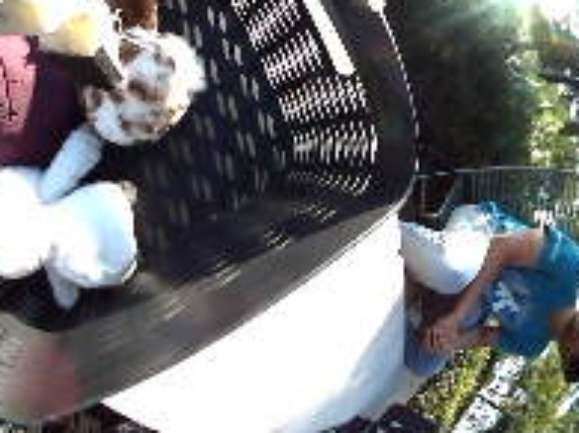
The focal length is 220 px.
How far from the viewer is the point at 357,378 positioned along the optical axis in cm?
51.8

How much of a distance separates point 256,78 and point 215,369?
36.9 cm

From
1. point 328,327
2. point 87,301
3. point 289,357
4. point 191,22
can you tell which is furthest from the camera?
point 328,327

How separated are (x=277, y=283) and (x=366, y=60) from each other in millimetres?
158

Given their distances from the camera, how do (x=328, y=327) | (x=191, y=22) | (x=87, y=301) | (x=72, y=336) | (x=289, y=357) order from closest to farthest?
(x=72, y=336), (x=87, y=301), (x=191, y=22), (x=289, y=357), (x=328, y=327)

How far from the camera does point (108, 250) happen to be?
0.363 ft

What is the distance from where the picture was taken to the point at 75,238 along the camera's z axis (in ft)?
0.31

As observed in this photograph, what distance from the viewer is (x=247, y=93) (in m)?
0.21

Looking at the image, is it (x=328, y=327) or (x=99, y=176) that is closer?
(x=99, y=176)

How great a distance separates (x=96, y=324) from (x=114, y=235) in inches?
2.82

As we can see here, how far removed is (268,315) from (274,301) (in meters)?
0.21

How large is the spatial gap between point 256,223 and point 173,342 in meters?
0.11

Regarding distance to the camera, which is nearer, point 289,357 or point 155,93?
point 155,93

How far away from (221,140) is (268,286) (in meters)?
0.15

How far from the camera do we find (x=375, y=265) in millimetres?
422

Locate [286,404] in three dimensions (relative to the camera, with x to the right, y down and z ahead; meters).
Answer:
(0.015, 0.386, 0.376)

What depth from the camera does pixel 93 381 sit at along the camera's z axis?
0.07 metres

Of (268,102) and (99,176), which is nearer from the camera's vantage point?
(99,176)

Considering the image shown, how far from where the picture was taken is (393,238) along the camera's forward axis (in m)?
0.45

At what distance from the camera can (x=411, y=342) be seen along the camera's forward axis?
82.6 centimetres

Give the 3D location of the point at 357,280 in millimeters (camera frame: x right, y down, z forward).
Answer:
(125, 112, 394)

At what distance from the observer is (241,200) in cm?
22.6

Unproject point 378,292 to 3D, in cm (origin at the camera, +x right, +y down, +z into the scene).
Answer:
(19.3, 15.6, 45.5)
